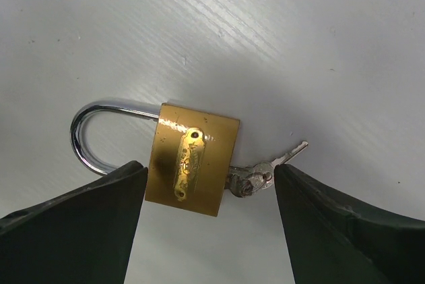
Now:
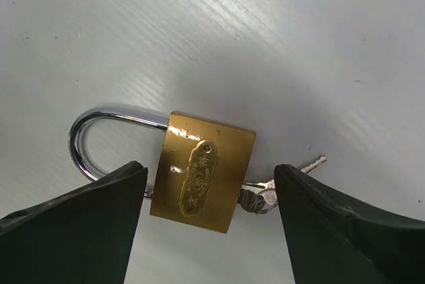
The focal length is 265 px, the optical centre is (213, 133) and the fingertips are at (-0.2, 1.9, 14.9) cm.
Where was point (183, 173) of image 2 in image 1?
[174, 159]
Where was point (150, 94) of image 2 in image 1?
[143, 88]
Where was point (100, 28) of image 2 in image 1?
[98, 30]
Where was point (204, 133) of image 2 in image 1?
[192, 121]
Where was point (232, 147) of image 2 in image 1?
[218, 133]
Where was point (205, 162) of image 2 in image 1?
[194, 148]
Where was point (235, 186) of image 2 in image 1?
[222, 171]
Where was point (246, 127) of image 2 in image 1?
[230, 115]
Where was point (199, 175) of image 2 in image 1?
[188, 160]
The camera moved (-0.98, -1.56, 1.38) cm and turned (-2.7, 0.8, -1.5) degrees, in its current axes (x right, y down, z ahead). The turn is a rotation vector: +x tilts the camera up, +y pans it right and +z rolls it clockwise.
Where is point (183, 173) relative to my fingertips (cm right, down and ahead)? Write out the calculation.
Same point in image 1: (174, 159)
Lens distortion: small
Corrected for the turn = (174, 159) rotated by (2.7, -0.8, 1.5) degrees = (170, 145)
Disparity in y = 145 - 173 = -28 px
Pixels from centre = 145 - 133 = 12 px
Depth = (focal length × move down - pixels from centre × move ahead) / disparity = (265 × (-1.56) - 12 × 1.38) / (-28) = (-413.4 - 16.56) / (-28) = -429.96 / (-28) = 15.4 cm
Right of the camera = (x - centre x) × depth / focal length = (183 - 213) × 15.4 / 265 = -1.7 cm
Down from the camera = (y - centre y) × depth / focal length = (173 - 133) × 15.4 / 265 = 2.3 cm
From the fingertips = (right, down, depth) - fingertips = (-1.7, 2.3, 15.4) - (-0.2, 1.9, 14.9) = (-1.5, 0.4, 0.5) cm
Is that point where the fingertips would close? yes
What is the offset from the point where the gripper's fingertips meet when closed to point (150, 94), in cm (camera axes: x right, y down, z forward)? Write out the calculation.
Same point in image 1: (143, 88)
Lens distortion: small
Corrected for the turn = (143, 88) rotated by (2.7, -0.8, 1.5) degrees = (140, 73)
Disparity in y = 73 - 94 = -21 px
Pixels from centre = 73 - 133 = -60 px
Depth = (focal length × move down - pixels from centre × move ahead) / disparity = (265 × (-1.56) - (-60) × 1.38) / (-21) = (-413.4 - (-82.8)) / (-21) = -330.6 / (-21) = 15.7 cm
Right of the camera = (x - centre x) × depth / focal length = (150 - 213) × 15.7 / 265 = -3.7 cm
Down from the camera = (y - centre y) × depth / focal length = (94 - 133) × 15.7 / 265 = -2.3 cm
From the fingertips = (right, down, depth) - fingertips = (-3.7, -2.3, 15.7) - (-0.2, 1.9, 14.9) = (-3.5, -4.2, 0.8) cm
Is that point where the fingertips would close? no
